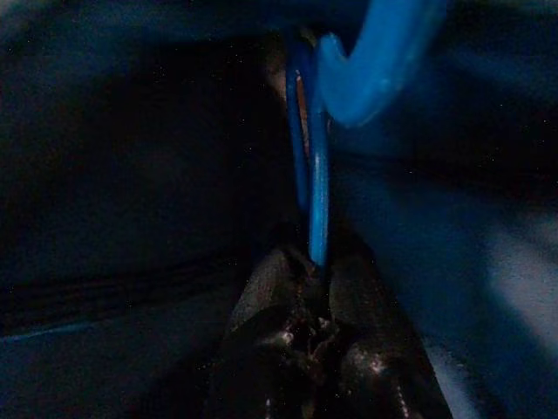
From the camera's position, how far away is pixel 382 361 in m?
0.06

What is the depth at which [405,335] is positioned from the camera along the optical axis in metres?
0.06

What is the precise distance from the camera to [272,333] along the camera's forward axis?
5.9 centimetres

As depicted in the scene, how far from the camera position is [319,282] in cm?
7.2

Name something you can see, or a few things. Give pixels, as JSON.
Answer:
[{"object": "blue hanger", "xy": [317, 156]}]

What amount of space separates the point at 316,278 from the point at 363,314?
12 millimetres

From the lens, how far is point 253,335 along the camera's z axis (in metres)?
0.06

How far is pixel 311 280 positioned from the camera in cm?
7.1

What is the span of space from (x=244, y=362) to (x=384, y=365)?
0.072ft

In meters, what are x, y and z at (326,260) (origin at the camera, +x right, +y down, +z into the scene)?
(0.010, 0.011, 0.074)

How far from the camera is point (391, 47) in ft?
0.16

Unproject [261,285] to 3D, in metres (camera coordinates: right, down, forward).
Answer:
(-0.003, 0.015, 0.068)

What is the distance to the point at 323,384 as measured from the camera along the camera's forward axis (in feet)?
0.20

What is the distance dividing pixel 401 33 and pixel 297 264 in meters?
0.04
